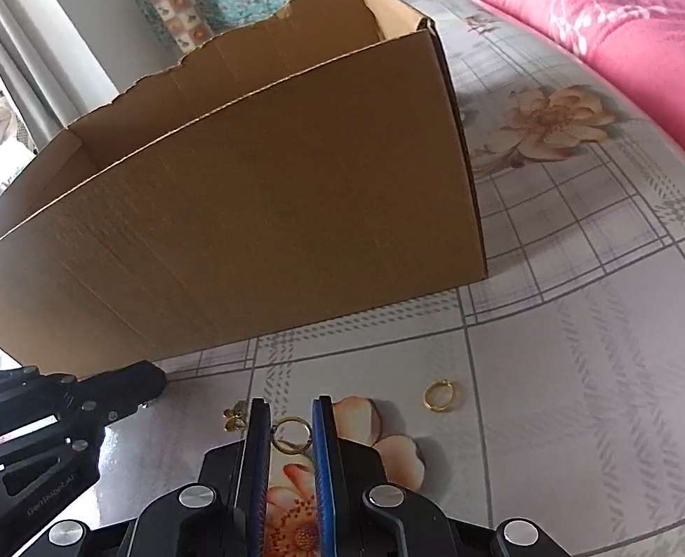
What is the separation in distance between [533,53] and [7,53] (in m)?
1.97

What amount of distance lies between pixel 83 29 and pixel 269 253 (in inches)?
73.53

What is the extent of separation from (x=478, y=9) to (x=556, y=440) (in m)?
0.50

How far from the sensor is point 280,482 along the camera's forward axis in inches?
6.02

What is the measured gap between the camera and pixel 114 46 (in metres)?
1.51

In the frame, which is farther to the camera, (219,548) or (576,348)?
(576,348)

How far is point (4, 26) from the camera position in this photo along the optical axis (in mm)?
1145

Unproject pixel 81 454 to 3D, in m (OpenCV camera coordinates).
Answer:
(-0.102, 0.069, 0.137)

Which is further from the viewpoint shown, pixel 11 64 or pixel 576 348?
pixel 11 64

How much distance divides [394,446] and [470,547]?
0.269 ft

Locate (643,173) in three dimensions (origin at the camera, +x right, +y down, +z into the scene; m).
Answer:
(0.146, -0.053, 0.166)

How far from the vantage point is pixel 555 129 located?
0.22m

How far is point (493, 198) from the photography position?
215 mm

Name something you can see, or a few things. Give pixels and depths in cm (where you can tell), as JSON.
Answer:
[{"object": "open brown cardboard box", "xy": [258, 185], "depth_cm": 14.5}, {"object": "floral-patterned tablecloth", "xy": [637, 409], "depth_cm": 11.3}, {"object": "small gold ring", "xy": [288, 430]}]

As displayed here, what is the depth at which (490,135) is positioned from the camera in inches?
9.93

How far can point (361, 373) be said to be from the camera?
17.7cm

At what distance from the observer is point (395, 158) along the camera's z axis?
14.0cm

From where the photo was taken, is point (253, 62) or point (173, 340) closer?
point (173, 340)
